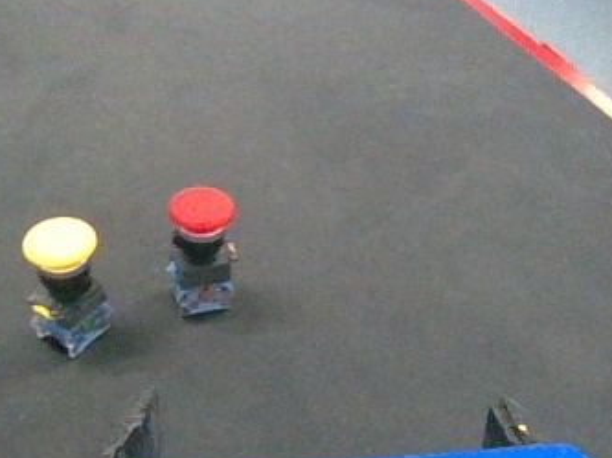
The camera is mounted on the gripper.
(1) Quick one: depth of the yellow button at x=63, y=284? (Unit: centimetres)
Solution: ~40.1 centimetres
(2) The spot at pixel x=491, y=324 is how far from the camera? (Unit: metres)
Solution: ~0.492 metres
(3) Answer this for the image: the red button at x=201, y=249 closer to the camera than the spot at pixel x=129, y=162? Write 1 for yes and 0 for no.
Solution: 1
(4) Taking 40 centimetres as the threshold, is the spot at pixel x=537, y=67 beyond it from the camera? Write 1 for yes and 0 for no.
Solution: 1
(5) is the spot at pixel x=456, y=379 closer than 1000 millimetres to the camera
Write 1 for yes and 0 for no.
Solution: 1
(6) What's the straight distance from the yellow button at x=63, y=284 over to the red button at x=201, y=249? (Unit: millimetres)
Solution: ~83 millimetres
